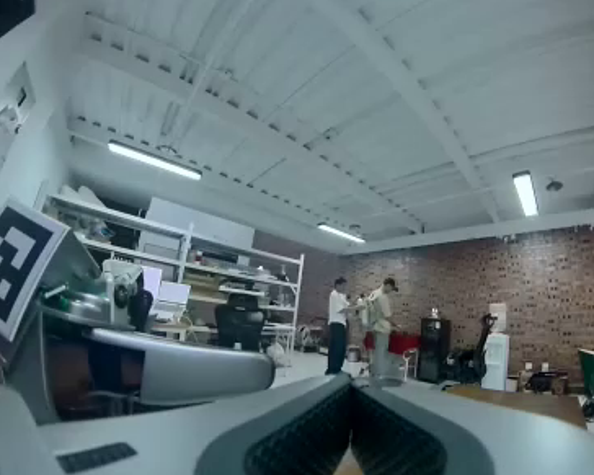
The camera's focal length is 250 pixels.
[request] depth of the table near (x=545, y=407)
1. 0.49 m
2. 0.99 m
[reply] 1
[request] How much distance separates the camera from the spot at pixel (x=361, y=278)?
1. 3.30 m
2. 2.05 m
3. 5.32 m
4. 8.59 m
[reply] 3
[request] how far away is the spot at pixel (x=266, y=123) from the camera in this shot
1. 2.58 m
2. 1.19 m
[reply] 1
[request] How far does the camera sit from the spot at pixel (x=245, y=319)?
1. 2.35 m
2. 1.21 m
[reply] 1
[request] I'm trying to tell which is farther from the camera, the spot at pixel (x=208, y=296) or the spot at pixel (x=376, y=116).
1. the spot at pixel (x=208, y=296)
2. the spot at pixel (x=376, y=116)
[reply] 1
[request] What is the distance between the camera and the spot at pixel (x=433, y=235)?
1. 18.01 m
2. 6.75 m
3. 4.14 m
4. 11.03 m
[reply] 3
